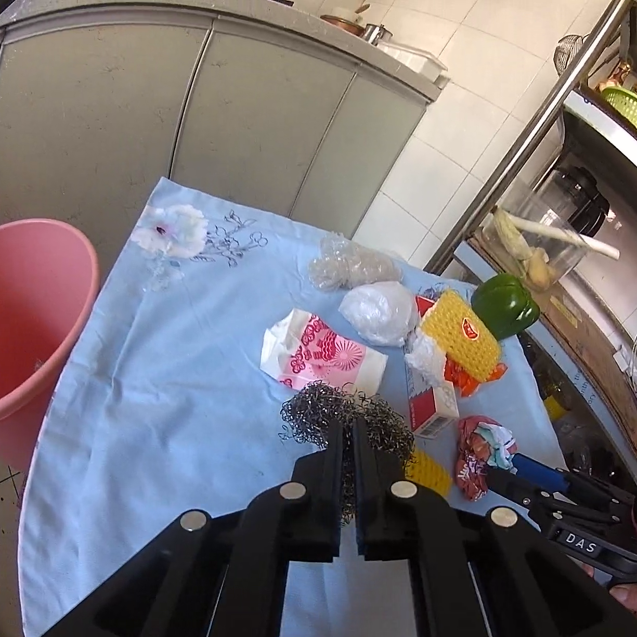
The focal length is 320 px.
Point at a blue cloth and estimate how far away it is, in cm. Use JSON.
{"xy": [164, 421], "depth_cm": 17.1}
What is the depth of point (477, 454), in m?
0.228
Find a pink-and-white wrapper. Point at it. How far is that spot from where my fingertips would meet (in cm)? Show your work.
Where the fingertips would meet: pixel (347, 432), depth ≈ 13.1 cm
Pink-and-white wrapper: pixel (302, 350), depth ≈ 22.3 cm
Ahead = object depth - fingertip depth = 22.3 - 13.1 = 9.2 cm
Right of the fingertips ≈ -3.1 cm
Down from the fingertips ≈ -3.3 cm
Total distance = √(ahead² + right² + down²) = √(9.2² + (-3.1)² + (-3.3)²) = 10.3 cm
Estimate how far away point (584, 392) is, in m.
0.489
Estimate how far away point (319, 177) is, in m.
0.840
